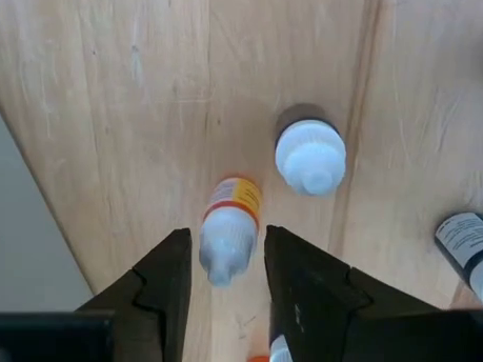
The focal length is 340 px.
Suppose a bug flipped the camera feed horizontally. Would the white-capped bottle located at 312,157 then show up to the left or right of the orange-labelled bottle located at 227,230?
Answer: Left
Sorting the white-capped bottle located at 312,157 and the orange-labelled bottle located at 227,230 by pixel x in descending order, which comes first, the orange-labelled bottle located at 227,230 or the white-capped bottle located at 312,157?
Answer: The white-capped bottle
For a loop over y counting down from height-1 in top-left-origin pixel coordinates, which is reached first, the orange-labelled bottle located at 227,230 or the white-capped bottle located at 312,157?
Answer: The orange-labelled bottle
